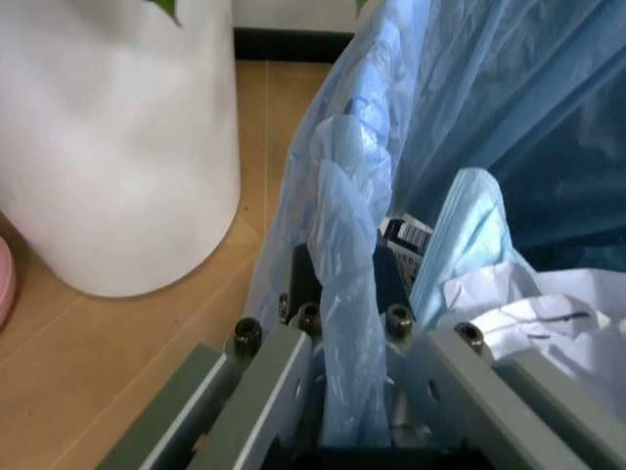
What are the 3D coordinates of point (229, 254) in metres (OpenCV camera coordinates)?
(-0.136, 0.019, 0.531)

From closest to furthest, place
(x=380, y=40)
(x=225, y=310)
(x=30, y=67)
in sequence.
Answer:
1. (x=380, y=40)
2. (x=30, y=67)
3. (x=225, y=310)

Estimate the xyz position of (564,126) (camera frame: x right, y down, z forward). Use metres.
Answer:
(0.147, -0.049, 0.179)

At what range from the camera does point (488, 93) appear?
0.186m

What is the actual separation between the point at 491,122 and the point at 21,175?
43.1cm

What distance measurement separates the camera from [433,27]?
0.551 feet

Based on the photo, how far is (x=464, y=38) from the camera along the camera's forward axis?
171mm

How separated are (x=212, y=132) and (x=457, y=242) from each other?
12.96 inches

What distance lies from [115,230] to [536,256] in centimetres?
43.0

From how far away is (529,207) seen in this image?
0.688 feet

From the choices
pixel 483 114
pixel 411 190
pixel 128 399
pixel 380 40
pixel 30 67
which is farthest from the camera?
pixel 128 399

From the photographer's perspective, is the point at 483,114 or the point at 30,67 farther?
the point at 30,67

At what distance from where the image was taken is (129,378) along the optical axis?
425mm

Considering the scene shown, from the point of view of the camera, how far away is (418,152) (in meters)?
0.210

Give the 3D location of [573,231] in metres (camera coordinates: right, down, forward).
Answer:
(0.168, -0.004, 0.198)

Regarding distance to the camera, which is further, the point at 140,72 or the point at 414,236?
the point at 140,72

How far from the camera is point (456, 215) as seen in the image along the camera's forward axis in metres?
0.174

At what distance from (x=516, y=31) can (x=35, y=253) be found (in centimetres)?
64.6

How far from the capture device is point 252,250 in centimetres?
53.7

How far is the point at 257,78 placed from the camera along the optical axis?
0.765 metres

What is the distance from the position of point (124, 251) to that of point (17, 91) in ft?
0.591

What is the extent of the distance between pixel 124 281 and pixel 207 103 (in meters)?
0.229
